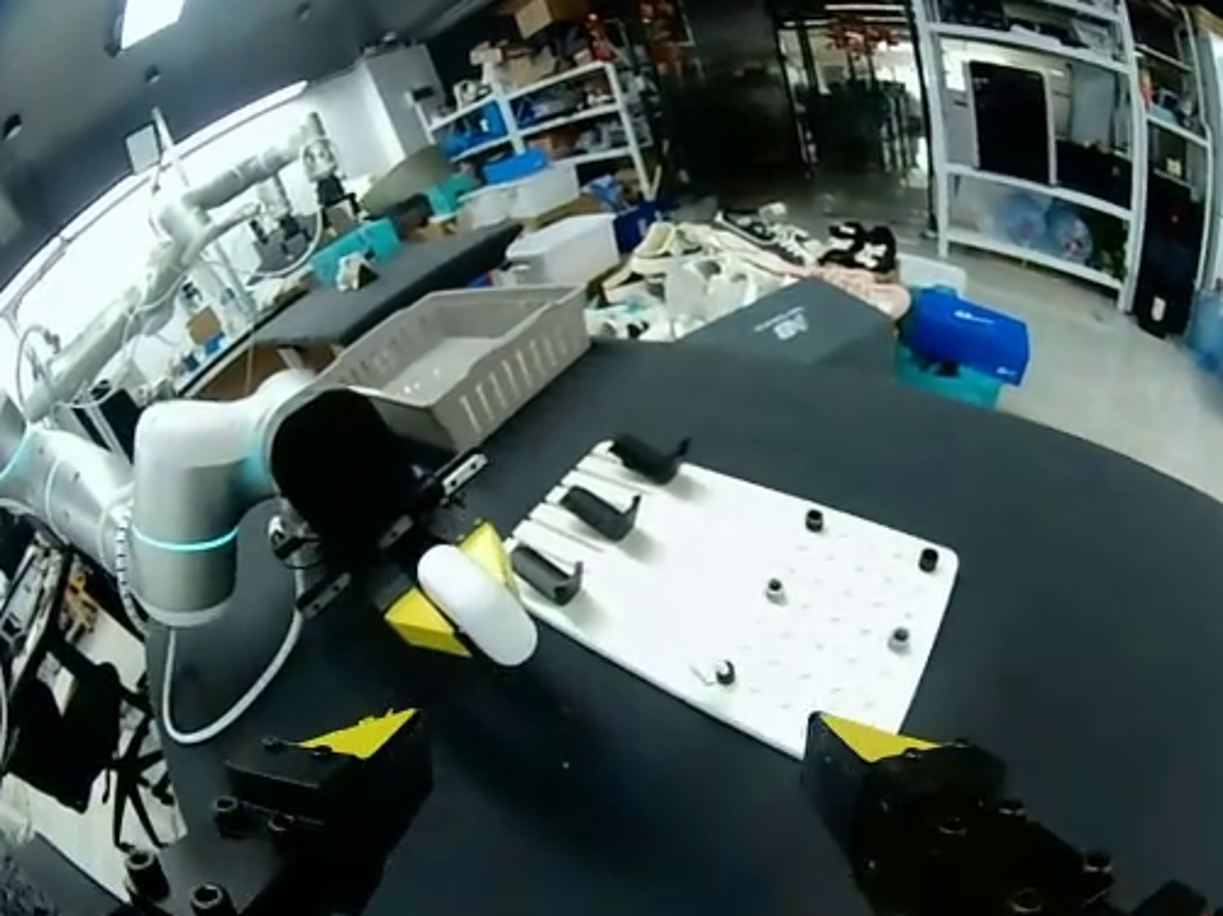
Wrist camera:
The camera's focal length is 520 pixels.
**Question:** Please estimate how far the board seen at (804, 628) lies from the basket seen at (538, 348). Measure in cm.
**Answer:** About 40.5 cm.

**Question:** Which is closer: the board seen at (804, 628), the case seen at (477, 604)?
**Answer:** Closer: the case

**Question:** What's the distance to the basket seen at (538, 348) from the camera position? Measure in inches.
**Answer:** 20.8 in.

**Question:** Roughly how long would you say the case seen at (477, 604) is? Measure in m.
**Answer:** I make the case seen at (477, 604) about 0.058 m.

